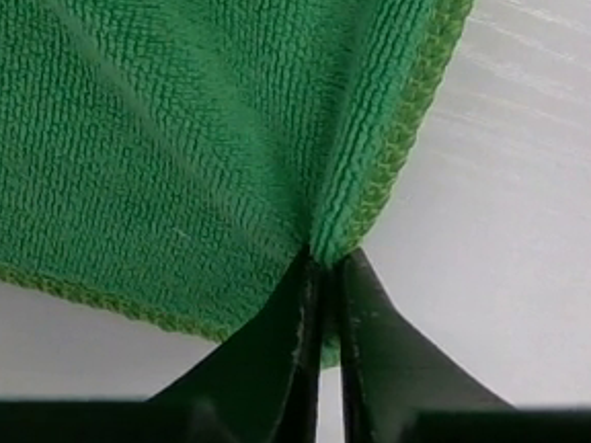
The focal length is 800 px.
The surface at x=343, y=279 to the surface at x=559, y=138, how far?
4.5 centimetres
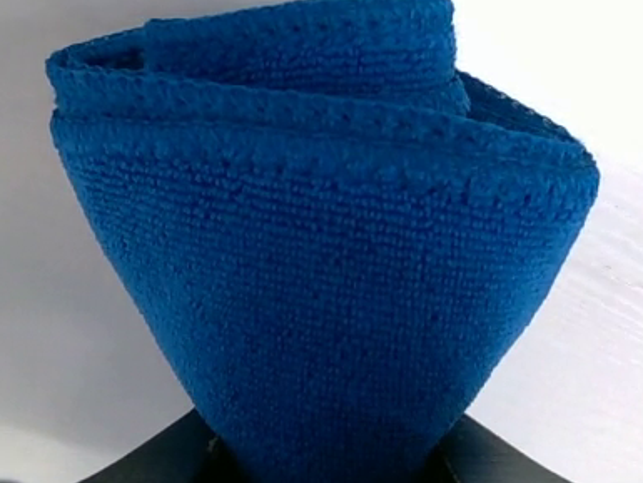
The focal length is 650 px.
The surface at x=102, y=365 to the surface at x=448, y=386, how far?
12.9 centimetres
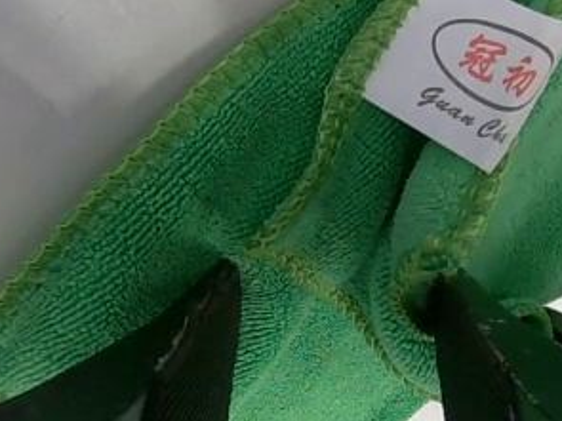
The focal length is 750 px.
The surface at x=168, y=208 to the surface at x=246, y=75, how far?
2.6 centimetres
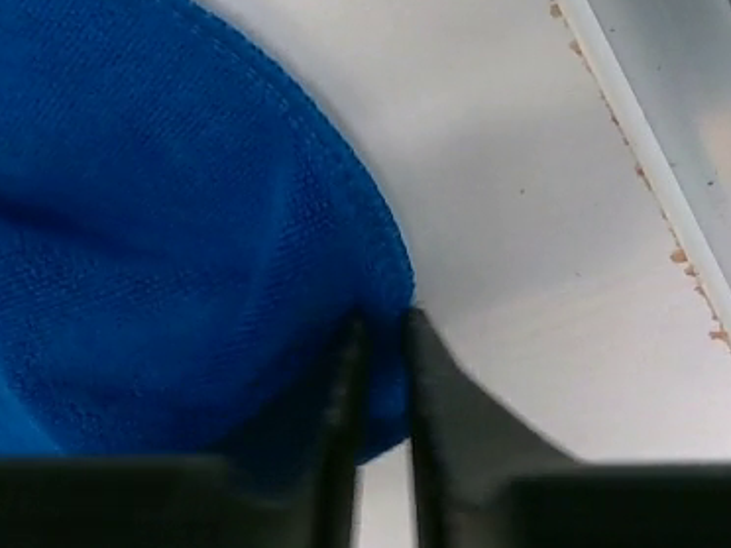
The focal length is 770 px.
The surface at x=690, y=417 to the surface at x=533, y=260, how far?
4.7 centimetres
